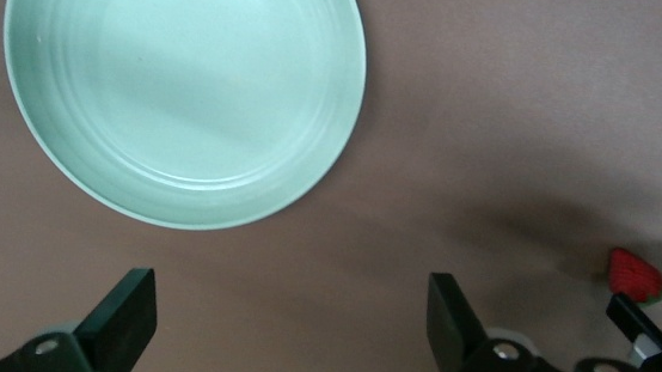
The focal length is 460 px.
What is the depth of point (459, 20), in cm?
27.3
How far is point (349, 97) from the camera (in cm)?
26.4
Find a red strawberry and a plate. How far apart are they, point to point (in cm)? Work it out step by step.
Red strawberry: at (632, 276), depth ~ 29.5 cm
Plate: at (187, 47), depth ~ 27.4 cm
Gap across the image ~ 31.5 cm
Depth gap = 29.5 - 27.4 = 2.1 cm
Straight-line distance = sqrt(gap across the image**2 + depth gap**2) = sqrt(31.5**2 + 2.1**2) = 31.6 cm
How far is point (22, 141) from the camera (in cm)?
29.4
